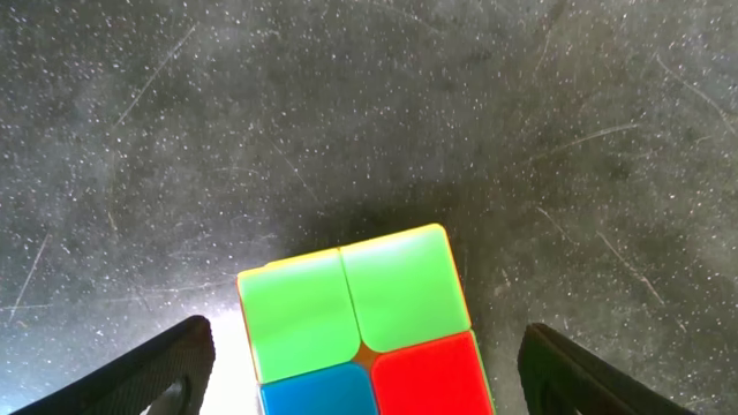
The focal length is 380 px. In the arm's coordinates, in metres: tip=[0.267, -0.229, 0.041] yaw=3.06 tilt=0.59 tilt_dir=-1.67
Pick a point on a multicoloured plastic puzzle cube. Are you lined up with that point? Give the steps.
Multicoloured plastic puzzle cube: pixel (364, 351)
Where the gripper would land: (368, 327)
Error right in the image ≈ -0.001 m
Error up in the image ≈ -0.001 m
Image right, in the arm's axes = (cos(yaw), sin(yaw)) = (cos(3.06), sin(3.06)) = (-0.997, 0.082)
Image up, in the arm's axes = (-sin(yaw), cos(yaw)) = (-0.082, -0.997)
Move = error right × image right + error up × image up = -0.001 × (-0.997, 0.082) + (-0.001) × (-0.082, -0.997) = (0.001, 0.001) m
Target = tip + move = (0.267, -0.229) + (0.001, 0.001) = (0.268, -0.228) m
Length of the move = √(0.001² + 0.001²) = 0.001 m
Lined up (within 0.02 m)? 0.001 < 0.02, so yes
